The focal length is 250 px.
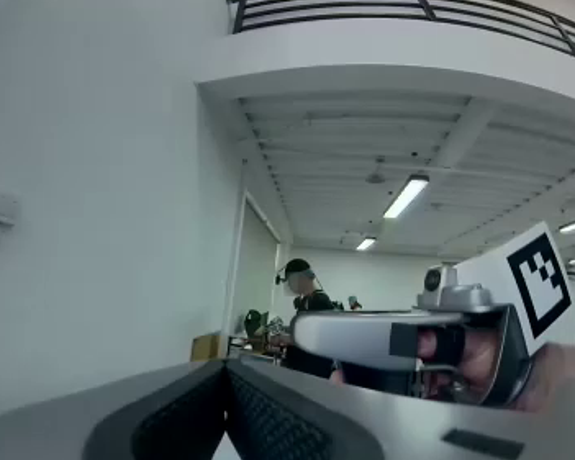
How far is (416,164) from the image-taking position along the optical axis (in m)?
2.872

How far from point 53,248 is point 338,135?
249.9 centimetres

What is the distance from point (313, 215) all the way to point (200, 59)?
351.4 cm

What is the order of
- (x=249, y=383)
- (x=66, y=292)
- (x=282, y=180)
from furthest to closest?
(x=282, y=180)
(x=66, y=292)
(x=249, y=383)

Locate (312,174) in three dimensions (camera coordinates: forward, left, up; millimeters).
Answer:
(3265, -330, 720)

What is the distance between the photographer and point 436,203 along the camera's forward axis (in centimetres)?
384.2

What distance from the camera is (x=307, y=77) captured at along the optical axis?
1467mm

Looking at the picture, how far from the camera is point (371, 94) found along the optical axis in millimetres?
1920

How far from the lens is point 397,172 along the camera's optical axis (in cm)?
308.1

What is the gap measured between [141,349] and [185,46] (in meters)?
1.830

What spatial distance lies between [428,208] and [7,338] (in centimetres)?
484.8

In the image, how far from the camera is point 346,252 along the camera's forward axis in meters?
6.601

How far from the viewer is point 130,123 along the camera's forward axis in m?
0.887

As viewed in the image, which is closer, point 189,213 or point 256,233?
point 189,213

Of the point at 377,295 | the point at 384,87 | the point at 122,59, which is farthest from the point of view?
the point at 377,295

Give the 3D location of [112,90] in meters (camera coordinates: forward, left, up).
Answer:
(0.757, 0.665, 0.585)

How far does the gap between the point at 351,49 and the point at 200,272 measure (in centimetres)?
177.2

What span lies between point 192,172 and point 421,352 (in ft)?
5.165

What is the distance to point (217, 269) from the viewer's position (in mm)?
1993

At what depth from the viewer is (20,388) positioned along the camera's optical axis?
0.374 metres

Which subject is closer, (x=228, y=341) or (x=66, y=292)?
(x=66, y=292)

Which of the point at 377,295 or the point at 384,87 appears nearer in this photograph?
the point at 384,87

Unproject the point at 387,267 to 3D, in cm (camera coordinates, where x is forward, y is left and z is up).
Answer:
(652.9, -262.4, -95.1)
